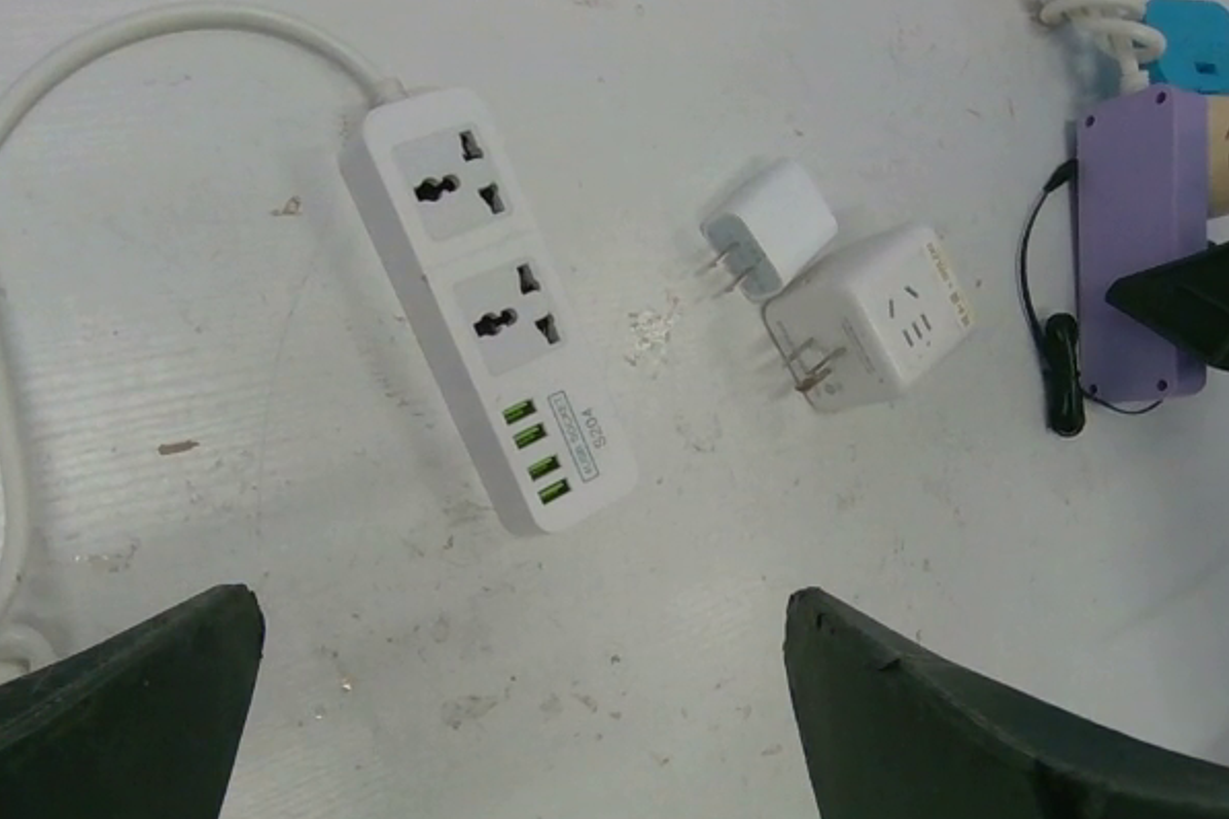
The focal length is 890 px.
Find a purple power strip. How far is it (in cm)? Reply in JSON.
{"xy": [1145, 130], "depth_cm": 45.4}
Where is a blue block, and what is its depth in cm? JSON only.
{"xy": [1205, 64], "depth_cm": 47.0}
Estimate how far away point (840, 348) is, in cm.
37.2
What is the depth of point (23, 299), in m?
0.277
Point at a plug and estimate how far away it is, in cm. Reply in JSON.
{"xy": [871, 317], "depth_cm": 35.3}
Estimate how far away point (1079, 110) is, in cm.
49.8
